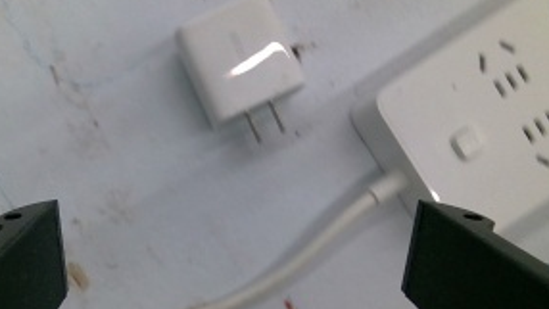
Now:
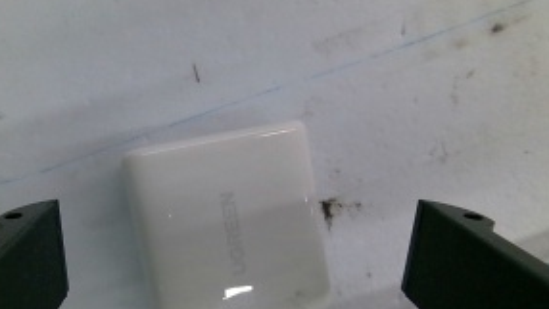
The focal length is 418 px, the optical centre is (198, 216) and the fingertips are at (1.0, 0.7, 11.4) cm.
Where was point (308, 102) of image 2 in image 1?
out of view
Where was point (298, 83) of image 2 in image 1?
out of view
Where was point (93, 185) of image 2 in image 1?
[160, 70]
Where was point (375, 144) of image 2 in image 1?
[313, 8]
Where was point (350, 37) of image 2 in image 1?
out of view
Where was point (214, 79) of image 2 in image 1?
out of view
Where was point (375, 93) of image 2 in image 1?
out of view
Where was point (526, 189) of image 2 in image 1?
[414, 11]
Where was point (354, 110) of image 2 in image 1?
out of view
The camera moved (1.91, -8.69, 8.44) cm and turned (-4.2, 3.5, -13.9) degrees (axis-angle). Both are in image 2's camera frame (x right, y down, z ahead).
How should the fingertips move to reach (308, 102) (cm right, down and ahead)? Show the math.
Match in image 1: out of view, so can't triangulate
Depth by eye ≈ 12.7 cm
Right of the camera = (x - centre x) * depth / focal length = (308 - 198) * 12.7 / 418 = 3.3 cm
Down from the camera = (y - centre y) * depth / focal length = (102 - 216) * 12.7 / 418 = -3.5 cm
From the fingertips = (right, down, depth) - fingertips = (3.3, -3.5, 12.7) - (1.0, 0.7, 11.4) = (2.3, -4.2, 1.3) cm
Would closing now pinch that exact spot? no
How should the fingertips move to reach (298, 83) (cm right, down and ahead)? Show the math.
Match in image 1: out of view, so can't triangulate
Depth by eye ≈ 12.6 cm
Right of the camera = (x - centre x) * depth / focal length = (298 - 198) * 12.6 / 418 = 3.0 cm
Down from the camera = (y - centre y) * depth / focal length = (83 - 216) * 12.6 / 418 = -4.0 cm
From the fingertips = (right, down, depth) - fingertips = (3.0, -4.0, 12.6) - (1.0, 0.7, 11.4) = (2.0, -4.7, 1.2) cm
Would closing now pinch that exact spot? no
